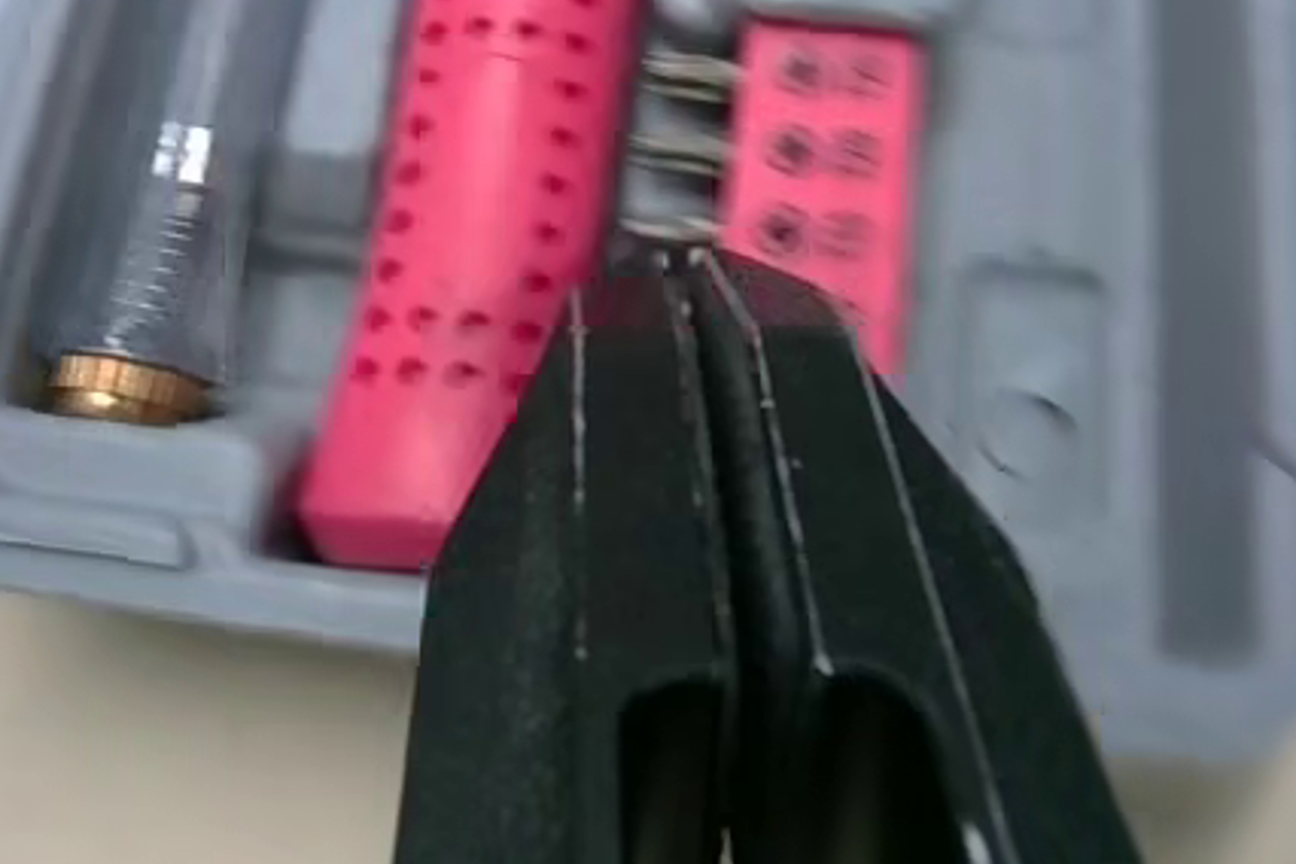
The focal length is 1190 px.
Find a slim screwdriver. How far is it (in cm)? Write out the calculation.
Location: (524, 41)
Edge pixels: (408, 39), (628, 89)
Size in the image = √((628 - 408)² + (89 - 39)²) = 226 px
Physical size ≈ 2.2 cm
Depth = focal length × physical size / size in the image = 1190 × 2.2 / 226 = 11.6 cm
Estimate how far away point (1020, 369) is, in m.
0.12
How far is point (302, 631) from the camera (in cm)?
9.2
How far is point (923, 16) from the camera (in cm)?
10.8
